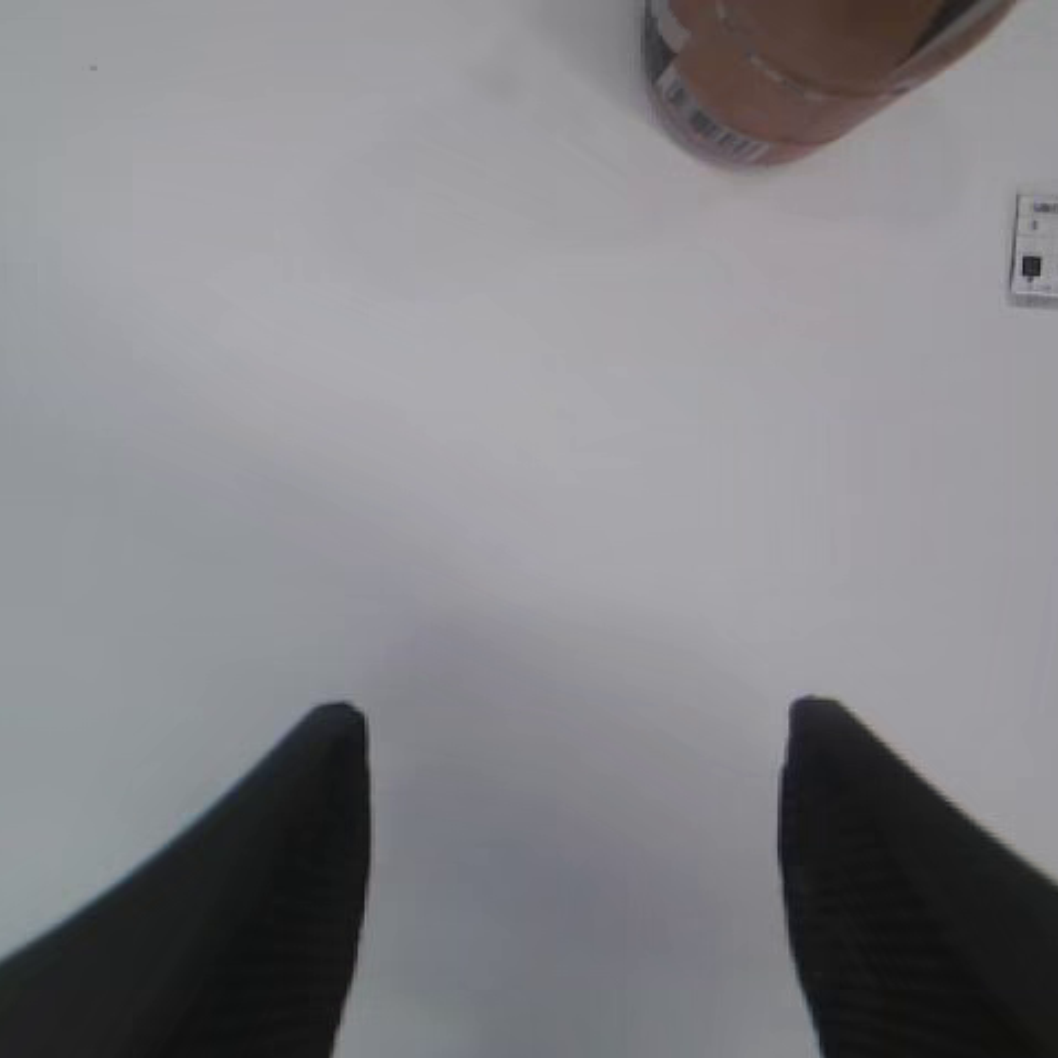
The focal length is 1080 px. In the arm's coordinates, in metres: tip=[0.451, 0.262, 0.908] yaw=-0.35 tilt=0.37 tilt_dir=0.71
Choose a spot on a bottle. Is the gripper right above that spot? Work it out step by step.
Bottle: pixel (760, 82)
Going straight down, the gripper lands at: (460, 600)
Offset right in the image ≈ 0.052 m
Offset up in the image ≈ 0.106 m
Image right, in the arm's axes = (cos(yaw), sin(yaw)) = (cos(-0.35), sin(-0.35)) = (0.939, -0.343)
Image up, in the arm's axes = (-sin(yaw), cos(yaw)) = (0.343, 0.939)
Move = offset right × image right + offset up × image up = 0.052 × (0.939, -0.343) + 0.106 × (0.343, 0.939) = (0.085, 0.082) m
New position = tip + move = (0.451, 0.262) + (0.085, 0.082) = (0.536, 0.344) m
Length of the move = √(0.085² + 0.082²) = 0.118 m
Lined up (within 0.02 m)? 0.118 ≥ 0.02, so no
